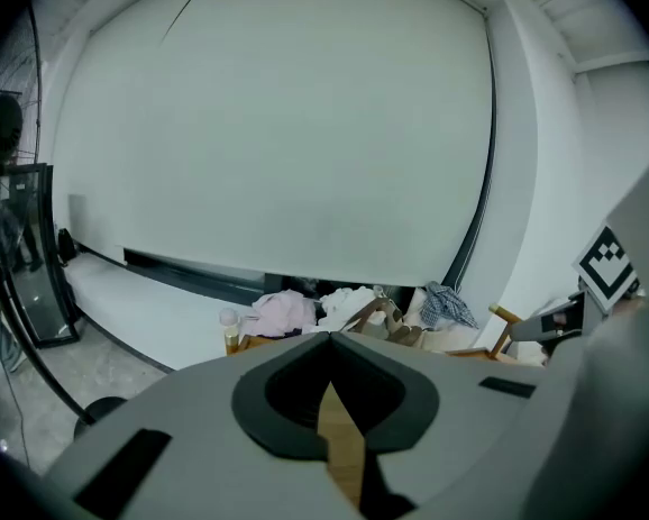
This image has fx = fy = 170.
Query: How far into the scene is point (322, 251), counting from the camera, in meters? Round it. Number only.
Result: 0.66
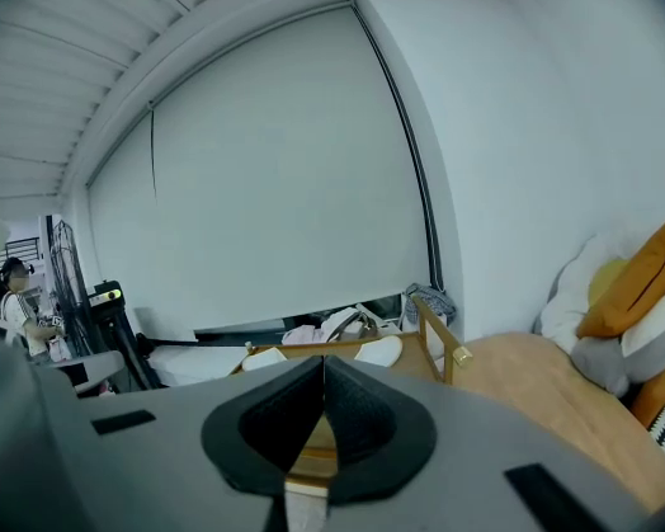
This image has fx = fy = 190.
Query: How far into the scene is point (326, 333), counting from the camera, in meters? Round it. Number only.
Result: 0.98
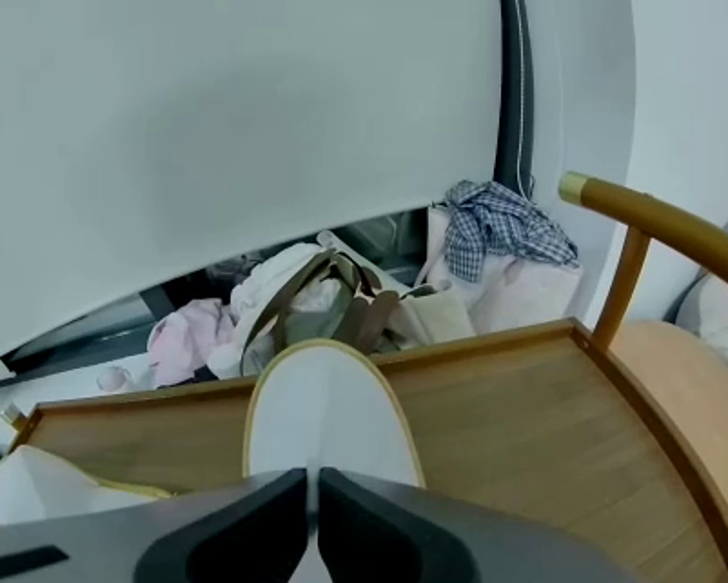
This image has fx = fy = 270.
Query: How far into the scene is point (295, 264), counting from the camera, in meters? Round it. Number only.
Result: 0.52
